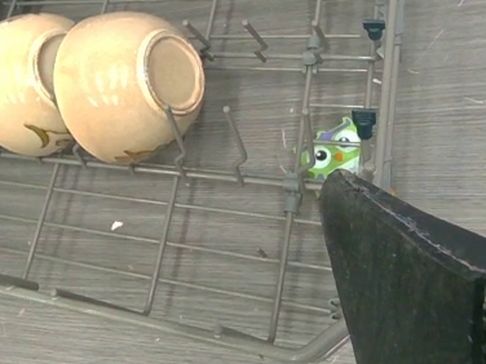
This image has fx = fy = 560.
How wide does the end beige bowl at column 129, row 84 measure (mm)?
103
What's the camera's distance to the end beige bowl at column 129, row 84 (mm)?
365
